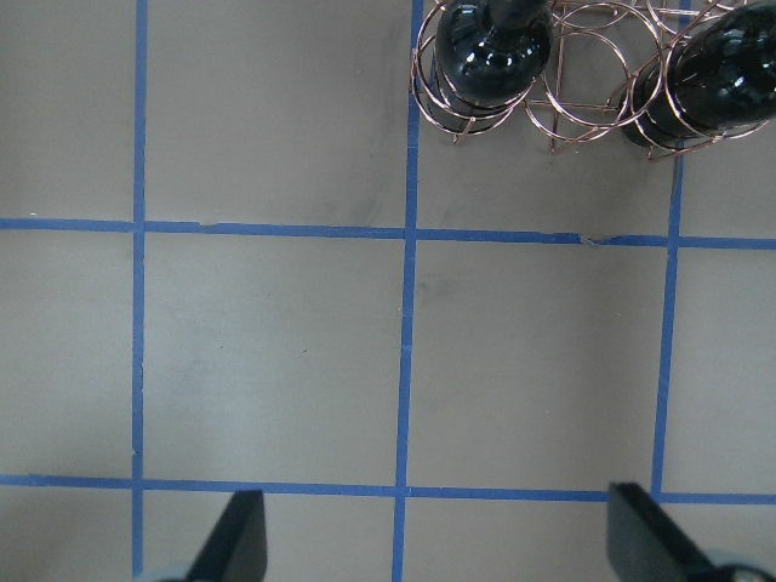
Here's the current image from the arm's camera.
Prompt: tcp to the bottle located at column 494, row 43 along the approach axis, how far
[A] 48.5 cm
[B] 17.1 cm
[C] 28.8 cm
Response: B

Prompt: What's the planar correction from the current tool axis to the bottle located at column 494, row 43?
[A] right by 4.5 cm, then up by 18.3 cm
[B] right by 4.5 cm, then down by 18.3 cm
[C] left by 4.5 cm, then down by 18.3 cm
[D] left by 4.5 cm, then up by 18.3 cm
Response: A

